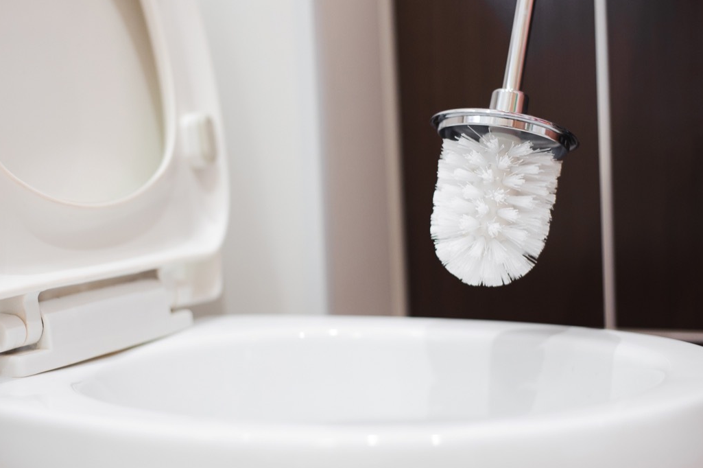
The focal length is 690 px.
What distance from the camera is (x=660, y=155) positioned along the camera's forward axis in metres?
0.67

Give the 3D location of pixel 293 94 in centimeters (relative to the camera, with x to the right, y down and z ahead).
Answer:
(-6, -14, 69)

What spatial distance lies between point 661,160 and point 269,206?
0.39 meters

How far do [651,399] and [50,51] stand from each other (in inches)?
18.1

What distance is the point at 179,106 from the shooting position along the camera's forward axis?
0.59m

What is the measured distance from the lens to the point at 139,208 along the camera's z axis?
54cm

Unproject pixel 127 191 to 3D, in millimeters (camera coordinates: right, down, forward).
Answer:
(-182, -34, 559)

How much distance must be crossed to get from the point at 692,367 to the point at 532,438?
130 mm

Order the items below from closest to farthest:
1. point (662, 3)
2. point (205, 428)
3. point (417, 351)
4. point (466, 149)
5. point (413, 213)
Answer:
point (205, 428) < point (466, 149) < point (417, 351) < point (662, 3) < point (413, 213)

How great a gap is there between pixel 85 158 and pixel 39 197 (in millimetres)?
79

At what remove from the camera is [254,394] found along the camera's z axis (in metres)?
0.51

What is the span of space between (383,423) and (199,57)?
34cm

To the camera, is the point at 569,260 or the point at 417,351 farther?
the point at 569,260

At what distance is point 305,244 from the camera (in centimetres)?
69

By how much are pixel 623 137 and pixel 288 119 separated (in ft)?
1.08

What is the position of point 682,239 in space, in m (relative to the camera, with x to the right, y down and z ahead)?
(0.32, 0.01, 0.67)

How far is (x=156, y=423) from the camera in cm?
30

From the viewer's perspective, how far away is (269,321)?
1.80ft

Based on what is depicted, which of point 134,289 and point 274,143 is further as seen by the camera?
point 274,143

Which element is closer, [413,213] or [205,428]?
[205,428]

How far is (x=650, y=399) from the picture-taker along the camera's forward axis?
0.30 metres

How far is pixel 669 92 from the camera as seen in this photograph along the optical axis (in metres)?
0.66

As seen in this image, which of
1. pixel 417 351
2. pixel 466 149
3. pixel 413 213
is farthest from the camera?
pixel 413 213
